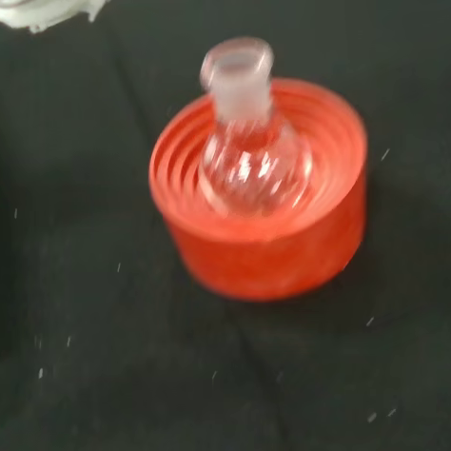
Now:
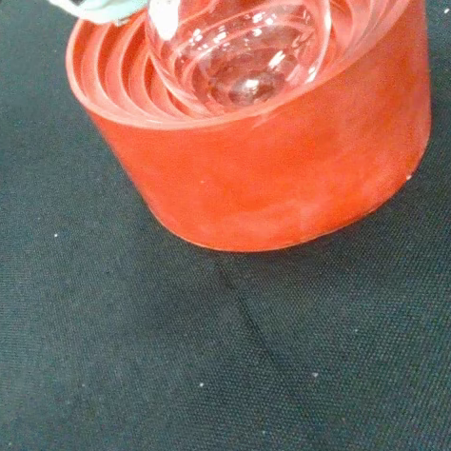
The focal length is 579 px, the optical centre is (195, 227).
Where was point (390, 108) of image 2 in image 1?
[338, 232]
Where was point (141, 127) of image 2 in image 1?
[201, 228]
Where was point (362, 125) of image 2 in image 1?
[322, 241]
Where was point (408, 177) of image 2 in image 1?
[346, 263]
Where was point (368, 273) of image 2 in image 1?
[315, 321]
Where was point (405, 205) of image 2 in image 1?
[341, 282]
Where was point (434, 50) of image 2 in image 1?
[372, 180]
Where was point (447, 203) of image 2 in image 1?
[364, 284]
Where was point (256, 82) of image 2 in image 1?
[264, 199]
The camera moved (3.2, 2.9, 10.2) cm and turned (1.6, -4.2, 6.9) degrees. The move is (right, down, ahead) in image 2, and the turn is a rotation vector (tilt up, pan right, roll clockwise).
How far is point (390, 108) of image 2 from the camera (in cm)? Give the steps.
Same point in image 1: (338, 232)
Lens distortion: small
Without the rotation = (338, 232) rotated by (-1.6, 4.2, -6.9) degrees = (384, 228)
Shift in y = 228 − 108 = 120 px
Pixels from centre = 228 − 227 = 1 px
Depth = (focal length × move down − pixels from centre × move ahead) ÷ shift = (579 × 2.9 − 1 × 10.2) ÷ 120 = (1679.1 − 10.2) ÷ 120 = 1668.9 ÷ 120 = 13.9 cm
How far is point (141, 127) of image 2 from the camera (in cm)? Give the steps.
Same point in image 1: (201, 228)
Lens distortion: small
Without the rotation = (201, 228) rotated by (-1.6, 4.2, -6.9) degrees = (245, 241)
Shift in y = 241 − 127 = 114 px
Pixels from centre = 241 − 227 = 14 px
Depth = (focal length × move down − pixels from centre × move ahead) ÷ shift = (579 × 2.9 − 14 × 10.2) ÷ 114 = (1679.1 − 142.8) ÷ 114 = 1536.3 ÷ 114 = 13.5 cm
